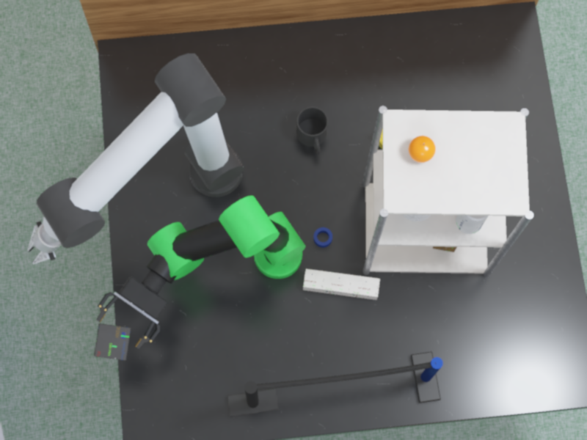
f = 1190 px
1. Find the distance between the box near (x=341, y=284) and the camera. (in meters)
~3.07 m
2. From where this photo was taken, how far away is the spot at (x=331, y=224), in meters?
~3.15 m
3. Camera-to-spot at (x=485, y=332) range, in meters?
~3.08 m
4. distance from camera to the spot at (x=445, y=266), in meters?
~3.11 m
